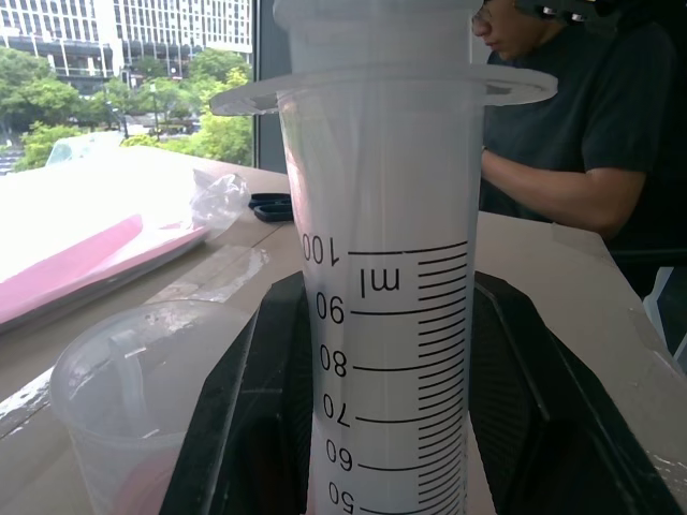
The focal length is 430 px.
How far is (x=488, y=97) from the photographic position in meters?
0.077

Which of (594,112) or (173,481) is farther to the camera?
(594,112)

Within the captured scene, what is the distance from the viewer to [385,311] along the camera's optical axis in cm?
7.2

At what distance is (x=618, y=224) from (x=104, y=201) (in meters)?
0.776

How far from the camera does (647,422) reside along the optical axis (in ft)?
0.898

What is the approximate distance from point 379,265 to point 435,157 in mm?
20

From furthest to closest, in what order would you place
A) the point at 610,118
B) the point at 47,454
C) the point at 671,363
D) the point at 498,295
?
1. the point at 610,118
2. the point at 671,363
3. the point at 47,454
4. the point at 498,295

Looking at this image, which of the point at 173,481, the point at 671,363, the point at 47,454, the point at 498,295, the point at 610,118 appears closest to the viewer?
the point at 173,481

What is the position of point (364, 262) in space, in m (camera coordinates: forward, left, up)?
(0.070, -0.003, 0.000)

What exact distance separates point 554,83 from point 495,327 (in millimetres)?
43

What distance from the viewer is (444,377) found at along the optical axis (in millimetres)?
78

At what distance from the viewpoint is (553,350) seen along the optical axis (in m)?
0.067

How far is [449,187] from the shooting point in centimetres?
7.0

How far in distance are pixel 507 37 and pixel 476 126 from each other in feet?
2.752

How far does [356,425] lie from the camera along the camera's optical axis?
0.263ft

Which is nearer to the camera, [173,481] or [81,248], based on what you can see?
[173,481]

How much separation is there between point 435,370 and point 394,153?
0.126 feet

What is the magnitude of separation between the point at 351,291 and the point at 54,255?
38.4 cm

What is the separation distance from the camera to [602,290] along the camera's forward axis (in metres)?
0.444

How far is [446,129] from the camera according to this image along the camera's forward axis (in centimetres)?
6.8

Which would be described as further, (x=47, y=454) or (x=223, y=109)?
(x=47, y=454)

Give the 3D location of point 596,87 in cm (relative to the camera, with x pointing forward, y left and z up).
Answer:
(69.6, -41.4, 28.8)

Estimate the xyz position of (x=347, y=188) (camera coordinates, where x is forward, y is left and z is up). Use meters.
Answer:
(0.069, 0.000, 0.012)
